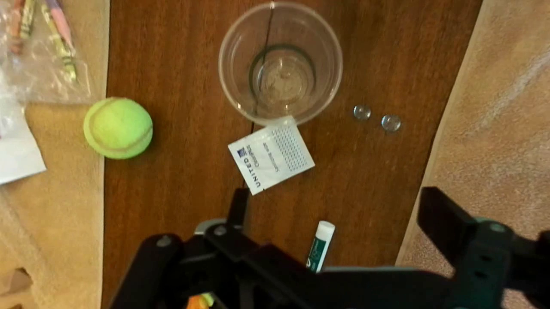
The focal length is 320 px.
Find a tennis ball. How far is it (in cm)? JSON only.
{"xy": [118, 128], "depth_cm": 31.5}
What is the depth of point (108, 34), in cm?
35.5
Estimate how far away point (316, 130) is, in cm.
35.5
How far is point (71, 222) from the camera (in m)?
0.381
